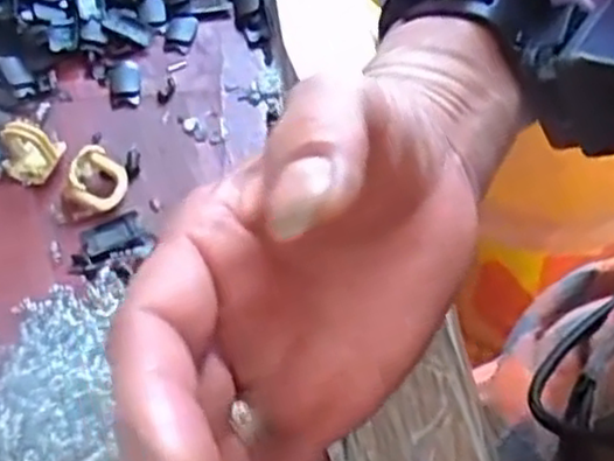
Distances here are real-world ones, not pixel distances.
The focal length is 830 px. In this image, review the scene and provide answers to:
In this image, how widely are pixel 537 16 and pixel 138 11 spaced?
0.645 ft

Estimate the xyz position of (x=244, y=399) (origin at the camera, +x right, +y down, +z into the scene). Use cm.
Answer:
(-1.5, 3.8, 19.5)

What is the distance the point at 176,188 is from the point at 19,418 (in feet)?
0.366

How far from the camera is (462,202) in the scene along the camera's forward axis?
0.730 feet

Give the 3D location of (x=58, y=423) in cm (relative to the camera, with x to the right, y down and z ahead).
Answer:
(-8.0, 6.1, 27.2)

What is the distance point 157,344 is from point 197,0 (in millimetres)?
275

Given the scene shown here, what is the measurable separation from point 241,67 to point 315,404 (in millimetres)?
216

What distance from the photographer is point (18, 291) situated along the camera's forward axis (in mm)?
311

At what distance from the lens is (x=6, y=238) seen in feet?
1.059

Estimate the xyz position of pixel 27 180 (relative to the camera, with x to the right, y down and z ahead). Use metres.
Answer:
(-0.115, -0.021, 0.335)

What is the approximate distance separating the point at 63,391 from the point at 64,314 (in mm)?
33

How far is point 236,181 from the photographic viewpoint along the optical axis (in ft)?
0.635

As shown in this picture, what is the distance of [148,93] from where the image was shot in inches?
14.49

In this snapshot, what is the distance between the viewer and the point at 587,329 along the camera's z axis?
0.406 metres

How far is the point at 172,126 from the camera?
36.1cm

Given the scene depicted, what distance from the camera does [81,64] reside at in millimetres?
369

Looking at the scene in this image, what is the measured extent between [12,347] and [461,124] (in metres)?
0.175

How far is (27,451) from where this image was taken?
0.880 ft
